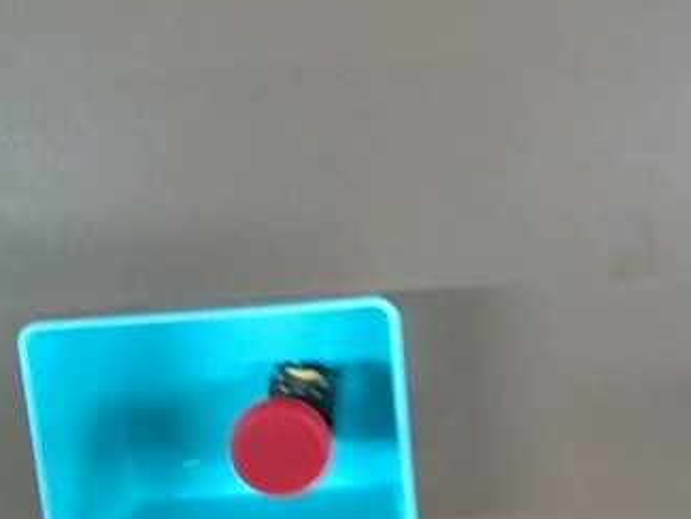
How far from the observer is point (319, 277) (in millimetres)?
380

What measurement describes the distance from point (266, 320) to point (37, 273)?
107 mm

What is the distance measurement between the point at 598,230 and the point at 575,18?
9.5cm

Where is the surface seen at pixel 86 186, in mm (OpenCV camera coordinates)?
(-115, -33, 386)

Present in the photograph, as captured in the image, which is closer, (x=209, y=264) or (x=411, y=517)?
(x=411, y=517)

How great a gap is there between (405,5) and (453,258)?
0.114 meters

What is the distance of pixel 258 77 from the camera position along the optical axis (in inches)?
14.69

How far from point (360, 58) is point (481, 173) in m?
0.074

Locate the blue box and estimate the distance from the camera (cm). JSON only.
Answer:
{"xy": [79, 443], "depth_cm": 35.2}

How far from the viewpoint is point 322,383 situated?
34.9 cm

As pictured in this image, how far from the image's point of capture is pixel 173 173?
382 millimetres

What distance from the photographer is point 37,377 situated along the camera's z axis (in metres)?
0.327

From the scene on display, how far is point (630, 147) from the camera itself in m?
0.359

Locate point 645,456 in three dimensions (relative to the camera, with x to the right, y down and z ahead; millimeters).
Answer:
(141, 93, 373)

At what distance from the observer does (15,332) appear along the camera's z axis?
397 mm

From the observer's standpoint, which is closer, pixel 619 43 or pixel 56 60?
pixel 619 43

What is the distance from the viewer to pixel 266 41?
0.371 m
